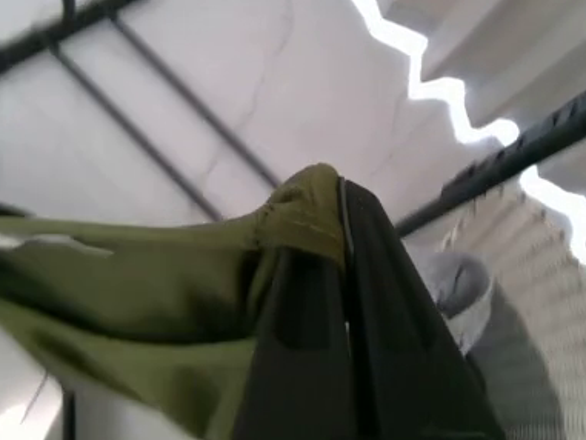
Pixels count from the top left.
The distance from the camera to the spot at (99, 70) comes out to 998 mm.
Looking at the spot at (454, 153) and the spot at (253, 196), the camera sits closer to the spot at (253, 196).
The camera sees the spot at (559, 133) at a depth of 450 mm.
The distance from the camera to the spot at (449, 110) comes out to 1279 mm.
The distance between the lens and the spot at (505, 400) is 778 mm.
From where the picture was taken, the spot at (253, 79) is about 1114 mm away.
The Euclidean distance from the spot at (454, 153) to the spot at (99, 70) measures 846 mm.
